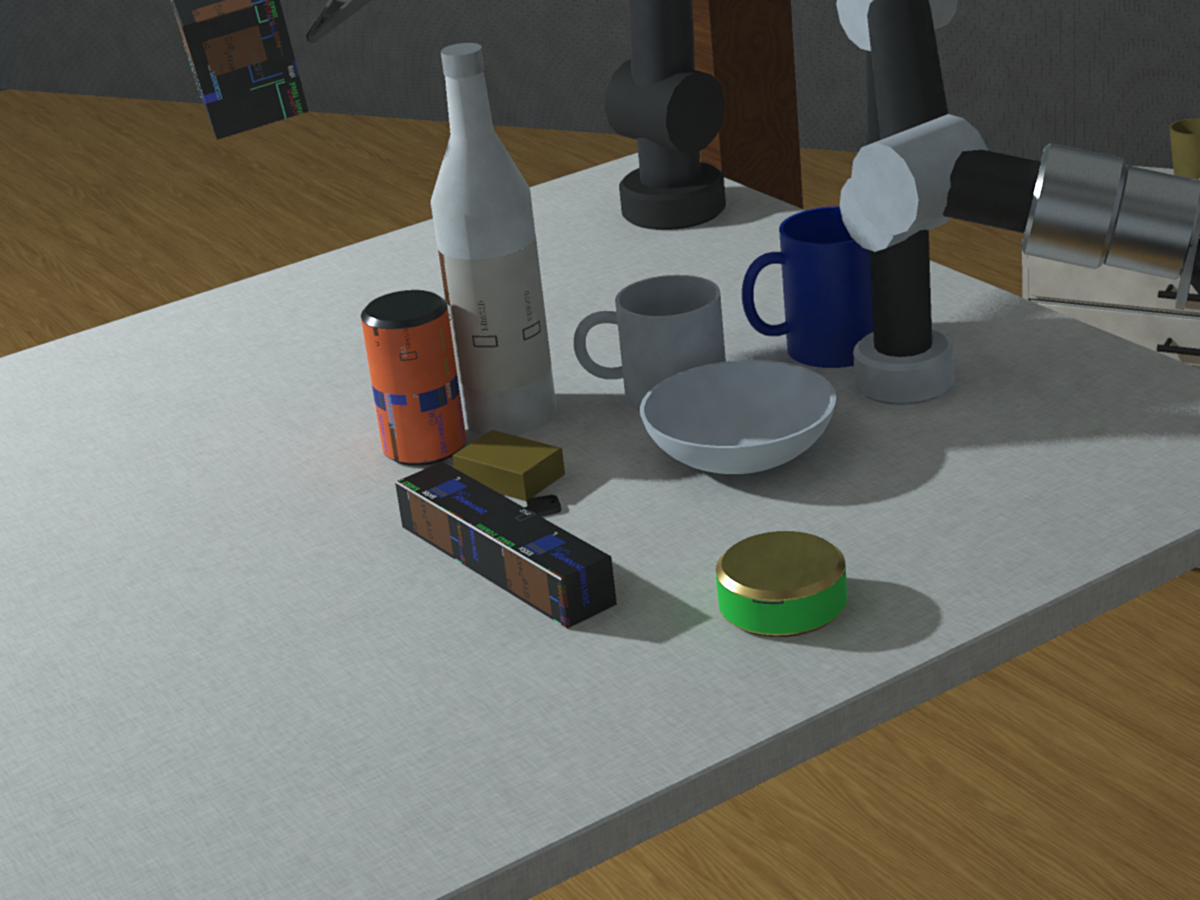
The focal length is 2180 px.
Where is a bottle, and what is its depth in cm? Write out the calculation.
Pixel: (490, 264)
Edges: (461, 43), (510, 433)
Size in pixels = sqrt((510 - 461)**2 + (433 - 43)**2) = 393 px
Real size ~ 30.5 cm
Depth = focal length * real size / size in pixels = 2180 * 30.5 / 393 = 169.2 cm
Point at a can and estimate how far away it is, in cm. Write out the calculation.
Pixel: (414, 377)
Edges: (371, 383), (456, 371)
Size in pixels = sqrt((456 - 371)**2 + (383 - 371)**2) = 86 px
Real size ~ 6.5 cm
Depth = focal length * real size / size in pixels = 2180 * 6.5 / 86 = 164.8 cm
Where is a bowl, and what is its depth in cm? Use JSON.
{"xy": [738, 414], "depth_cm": 167.6}
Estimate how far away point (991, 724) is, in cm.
283.8
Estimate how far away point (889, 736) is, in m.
2.837
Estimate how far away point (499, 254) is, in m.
1.635
